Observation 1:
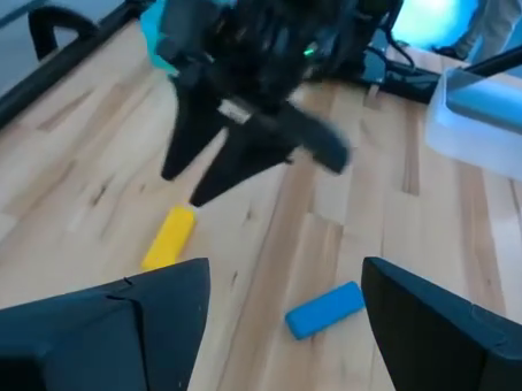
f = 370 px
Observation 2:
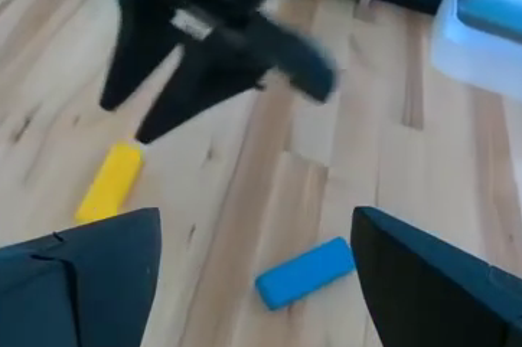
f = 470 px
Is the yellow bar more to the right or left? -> left
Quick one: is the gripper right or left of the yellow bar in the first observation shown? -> right
